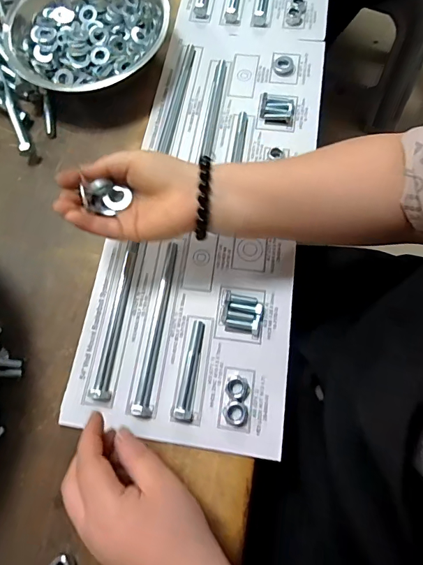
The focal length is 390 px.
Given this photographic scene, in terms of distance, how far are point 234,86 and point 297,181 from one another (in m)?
0.21

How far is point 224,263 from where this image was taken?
1.268ft

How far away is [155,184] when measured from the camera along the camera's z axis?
299 mm

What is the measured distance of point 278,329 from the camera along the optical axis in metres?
0.37

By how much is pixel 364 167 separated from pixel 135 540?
0.29m

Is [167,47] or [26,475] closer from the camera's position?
[26,475]

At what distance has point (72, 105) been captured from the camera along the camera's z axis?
0.46 m

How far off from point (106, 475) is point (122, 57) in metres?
0.42

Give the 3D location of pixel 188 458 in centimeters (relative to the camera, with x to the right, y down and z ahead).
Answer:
(-1.8, 14.2, 35.4)

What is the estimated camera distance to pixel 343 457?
29.8 cm

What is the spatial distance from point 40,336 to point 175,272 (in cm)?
14.0

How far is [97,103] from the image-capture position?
45.9 centimetres

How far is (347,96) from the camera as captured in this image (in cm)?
110.4

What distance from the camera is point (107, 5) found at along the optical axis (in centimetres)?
44.6

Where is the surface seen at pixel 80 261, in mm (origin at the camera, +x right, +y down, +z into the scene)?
(-132, -24, 402)

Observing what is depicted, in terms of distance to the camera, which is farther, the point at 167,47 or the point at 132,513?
the point at 167,47

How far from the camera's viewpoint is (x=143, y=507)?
27.4 cm

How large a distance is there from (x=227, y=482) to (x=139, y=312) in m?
0.16

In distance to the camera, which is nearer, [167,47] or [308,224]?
[308,224]

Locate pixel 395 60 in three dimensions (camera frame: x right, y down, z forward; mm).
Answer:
(501, -604, 977)

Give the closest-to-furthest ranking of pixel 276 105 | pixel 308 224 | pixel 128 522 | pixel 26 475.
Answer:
pixel 128 522
pixel 308 224
pixel 26 475
pixel 276 105

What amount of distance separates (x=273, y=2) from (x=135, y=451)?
1.717ft

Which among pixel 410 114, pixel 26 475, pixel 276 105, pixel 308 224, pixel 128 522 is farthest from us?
pixel 410 114
